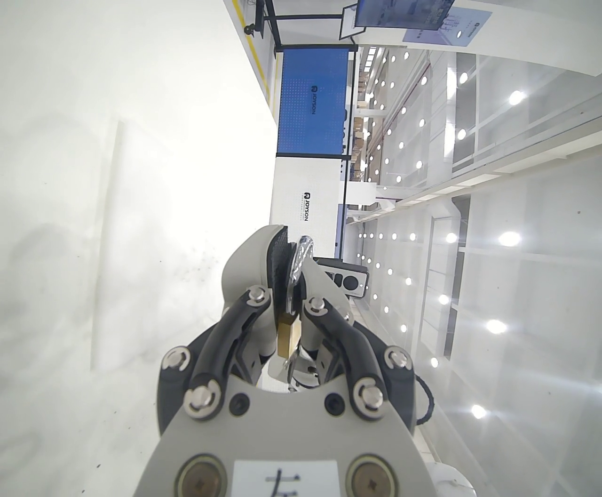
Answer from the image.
Need depth of point (318, 116) from the camera. [metres]
I'd estimate 2.83 m.
Let me know the depth of point (415, 339). [metres]
Looks like 5.04 m.
Could you tell me how far apart point (318, 116) and point (460, 293) really are (metres)?
Roughly 3.84 m in a straight line.
Depth check: which is nearer the camera, point (270, 140) or point (462, 265)?
It looks like point (270, 140) is nearer.
How far back from the lens is point (497, 437) (metres)?
Point (497, 437) sits about 2.97 m away.
